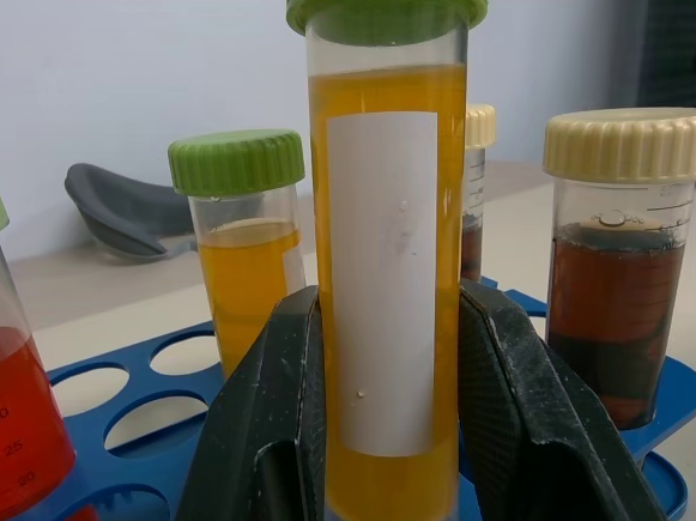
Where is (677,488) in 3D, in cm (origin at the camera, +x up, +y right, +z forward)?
(-7.2, 10.4, 14.9)

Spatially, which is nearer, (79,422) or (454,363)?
(454,363)

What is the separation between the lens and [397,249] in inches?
2.91

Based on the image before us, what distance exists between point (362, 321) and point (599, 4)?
3.241 feet

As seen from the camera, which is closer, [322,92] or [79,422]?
[322,92]

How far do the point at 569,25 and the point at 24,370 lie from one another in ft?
3.06

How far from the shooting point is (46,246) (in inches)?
17.71

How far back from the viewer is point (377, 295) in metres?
0.07

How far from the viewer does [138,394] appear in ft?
0.49

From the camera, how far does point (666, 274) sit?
110 mm

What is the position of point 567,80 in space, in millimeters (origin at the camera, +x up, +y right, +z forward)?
(318, 386, 833)

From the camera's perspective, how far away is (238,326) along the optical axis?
5.36 inches

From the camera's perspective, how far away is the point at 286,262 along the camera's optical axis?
0.436 feet

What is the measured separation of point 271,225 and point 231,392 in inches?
2.66

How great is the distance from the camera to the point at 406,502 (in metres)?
0.09

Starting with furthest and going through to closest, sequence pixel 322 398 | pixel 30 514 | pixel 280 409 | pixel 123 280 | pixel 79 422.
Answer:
pixel 123 280 → pixel 79 422 → pixel 30 514 → pixel 322 398 → pixel 280 409

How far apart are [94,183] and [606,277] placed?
42.8 cm

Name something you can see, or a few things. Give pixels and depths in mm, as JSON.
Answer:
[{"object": "yellow tube", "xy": [386, 268], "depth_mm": 74}]
